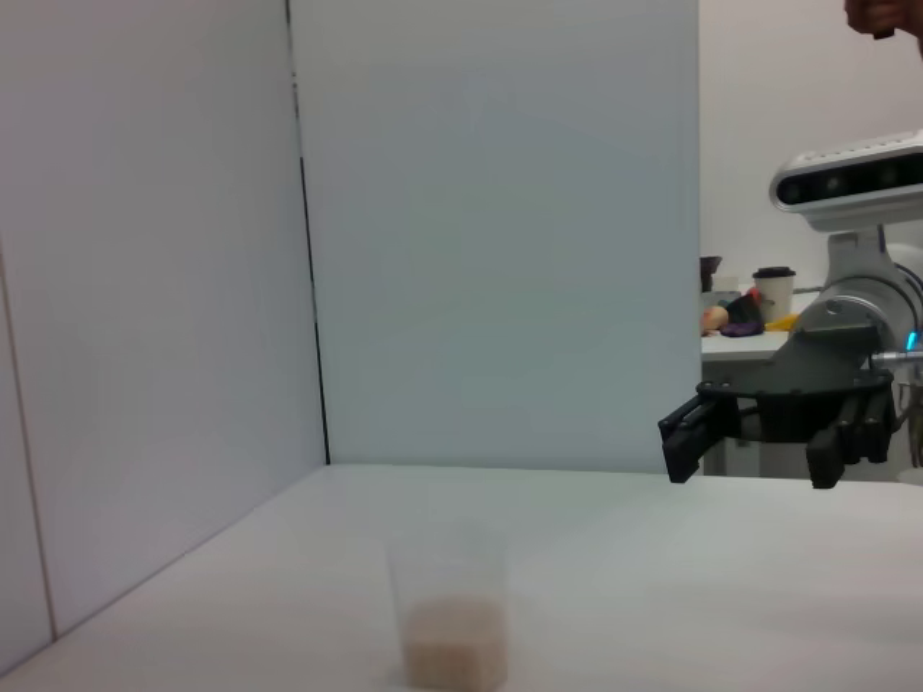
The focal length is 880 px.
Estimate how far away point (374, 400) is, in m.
0.932
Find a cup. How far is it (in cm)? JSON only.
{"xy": [773, 280], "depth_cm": 199.2}
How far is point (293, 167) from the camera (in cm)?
89.7
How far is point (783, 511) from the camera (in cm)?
72.5
